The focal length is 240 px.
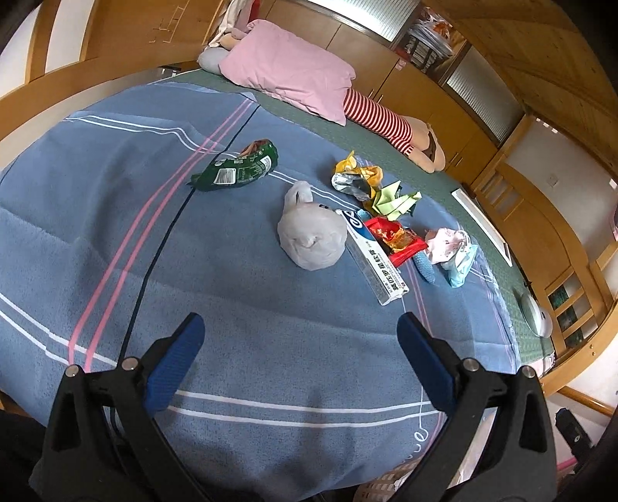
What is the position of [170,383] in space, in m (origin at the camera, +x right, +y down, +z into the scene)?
(-0.047, 0.049, 0.067)

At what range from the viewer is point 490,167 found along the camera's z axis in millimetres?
1306

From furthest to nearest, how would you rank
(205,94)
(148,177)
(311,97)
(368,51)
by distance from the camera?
(368,51) → (311,97) → (205,94) → (148,177)

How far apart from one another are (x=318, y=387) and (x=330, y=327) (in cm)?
6.1

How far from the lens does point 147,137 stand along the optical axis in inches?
10.19

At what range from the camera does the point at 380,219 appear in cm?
34.3

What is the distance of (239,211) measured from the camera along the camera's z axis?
259 mm

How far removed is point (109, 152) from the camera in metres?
0.210

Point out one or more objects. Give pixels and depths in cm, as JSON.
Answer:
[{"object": "blue blanket", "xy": [192, 270], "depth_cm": 18.7}]

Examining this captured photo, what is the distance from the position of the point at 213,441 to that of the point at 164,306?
0.342ft

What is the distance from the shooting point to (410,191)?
62.0 cm

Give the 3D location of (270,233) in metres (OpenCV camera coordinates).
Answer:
(-0.032, -0.017, 0.259)

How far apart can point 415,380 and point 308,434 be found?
139 millimetres

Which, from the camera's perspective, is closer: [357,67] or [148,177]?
[148,177]

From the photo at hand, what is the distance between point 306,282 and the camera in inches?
9.29

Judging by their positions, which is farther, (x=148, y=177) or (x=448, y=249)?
(x=448, y=249)

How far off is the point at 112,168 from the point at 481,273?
2.587ft

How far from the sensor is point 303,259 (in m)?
0.236
